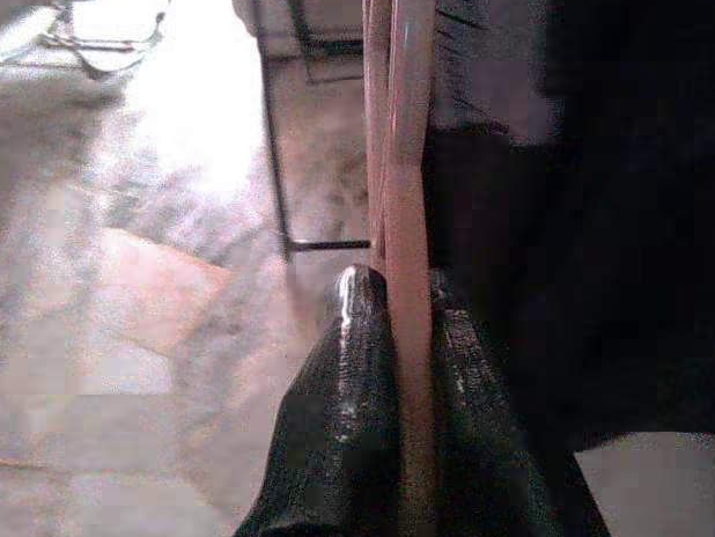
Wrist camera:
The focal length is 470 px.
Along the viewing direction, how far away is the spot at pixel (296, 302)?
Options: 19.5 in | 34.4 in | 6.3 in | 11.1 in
34.4 in
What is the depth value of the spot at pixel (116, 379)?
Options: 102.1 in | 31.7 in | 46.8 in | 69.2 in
31.7 in
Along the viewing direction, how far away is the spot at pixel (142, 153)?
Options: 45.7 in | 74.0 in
45.7 in
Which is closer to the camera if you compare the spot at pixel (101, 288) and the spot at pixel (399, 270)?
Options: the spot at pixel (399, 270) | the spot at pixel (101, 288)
the spot at pixel (399, 270)
